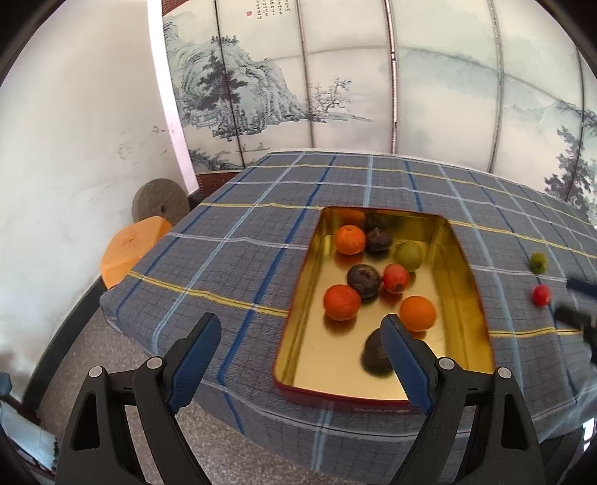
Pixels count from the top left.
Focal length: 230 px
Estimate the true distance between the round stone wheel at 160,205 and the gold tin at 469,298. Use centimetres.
That's roughly 168.8 centimetres.
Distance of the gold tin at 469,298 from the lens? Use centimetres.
About 18.2 centimetres from the camera.
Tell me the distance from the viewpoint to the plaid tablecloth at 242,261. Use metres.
I'd say 0.310 metres.
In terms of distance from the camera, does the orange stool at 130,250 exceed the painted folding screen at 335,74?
no
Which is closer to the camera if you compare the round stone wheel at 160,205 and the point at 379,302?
The point at 379,302 is nearer.
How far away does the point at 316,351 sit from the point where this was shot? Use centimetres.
I'd say 20.4 centimetres.
